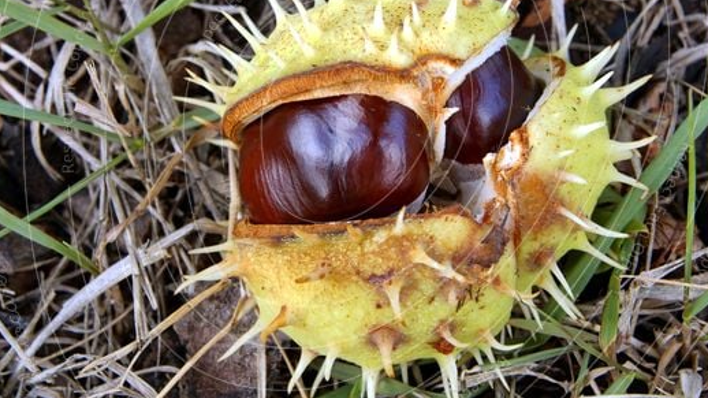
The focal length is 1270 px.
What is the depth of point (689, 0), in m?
0.231
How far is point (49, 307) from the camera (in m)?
0.228
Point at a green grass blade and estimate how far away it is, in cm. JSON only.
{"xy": [696, 129], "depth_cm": 21.0}
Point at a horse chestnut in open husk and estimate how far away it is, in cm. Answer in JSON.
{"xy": [387, 149], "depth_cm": 18.4}
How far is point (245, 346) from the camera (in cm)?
22.0
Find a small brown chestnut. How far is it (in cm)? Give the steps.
Position in the image: (332, 160)
Edges: (239, 174), (427, 148)
Apparent span = sqrt((427 - 239)^2 + (174 - 148)^2) = 190 px
Real span: about 2.8 cm
Depth = focal length * real span / apparent span = 1270 * 2.8 / 190 = 18.7 cm
